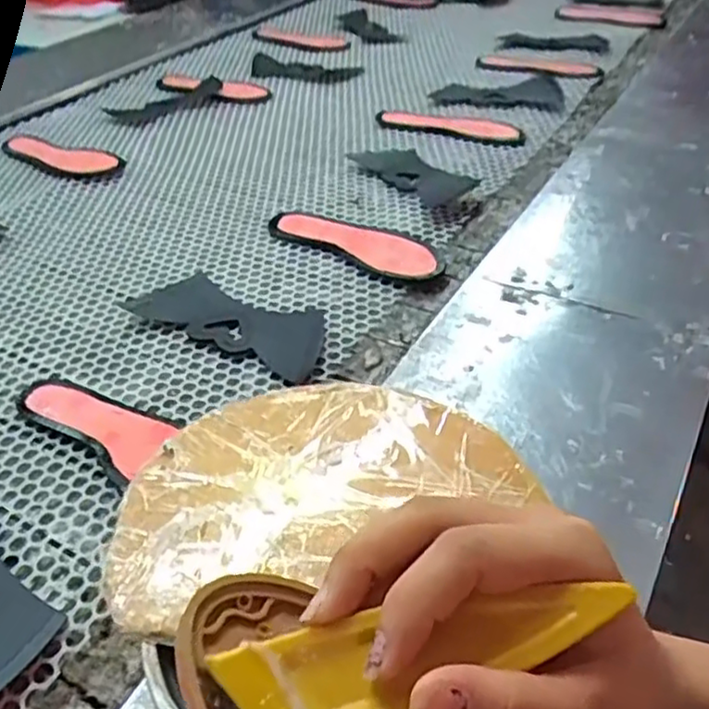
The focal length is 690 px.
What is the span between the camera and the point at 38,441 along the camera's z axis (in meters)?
0.563

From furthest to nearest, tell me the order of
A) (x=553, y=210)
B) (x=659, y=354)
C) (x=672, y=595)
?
(x=672, y=595)
(x=553, y=210)
(x=659, y=354)

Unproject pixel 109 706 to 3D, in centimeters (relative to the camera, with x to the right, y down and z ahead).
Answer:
(-14.7, 21.2, 40.0)

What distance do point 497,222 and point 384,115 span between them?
1.189 feet

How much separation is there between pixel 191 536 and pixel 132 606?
0.048 m

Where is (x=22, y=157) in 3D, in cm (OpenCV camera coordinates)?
(-48.1, -28.5, 99.3)

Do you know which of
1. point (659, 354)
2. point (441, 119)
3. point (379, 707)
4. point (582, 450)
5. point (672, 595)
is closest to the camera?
point (379, 707)

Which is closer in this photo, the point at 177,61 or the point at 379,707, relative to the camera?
the point at 379,707

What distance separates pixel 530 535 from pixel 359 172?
79.0cm

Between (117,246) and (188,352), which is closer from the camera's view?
(188,352)

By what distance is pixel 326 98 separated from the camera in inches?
46.15

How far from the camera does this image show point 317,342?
66.0cm

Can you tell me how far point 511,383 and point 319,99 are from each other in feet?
2.545

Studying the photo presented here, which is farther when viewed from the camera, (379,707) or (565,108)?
(565,108)

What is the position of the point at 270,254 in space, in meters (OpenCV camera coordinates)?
(-0.096, -0.115, 0.789)

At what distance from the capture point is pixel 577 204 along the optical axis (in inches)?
31.57

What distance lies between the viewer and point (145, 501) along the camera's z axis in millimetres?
395

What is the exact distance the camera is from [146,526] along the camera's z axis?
15.05 inches

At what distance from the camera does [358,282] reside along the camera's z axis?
2.413 ft

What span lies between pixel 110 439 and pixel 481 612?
0.422m

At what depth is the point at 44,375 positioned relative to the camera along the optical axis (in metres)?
0.629

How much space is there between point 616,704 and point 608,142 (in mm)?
862

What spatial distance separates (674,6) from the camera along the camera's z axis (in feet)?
4.814
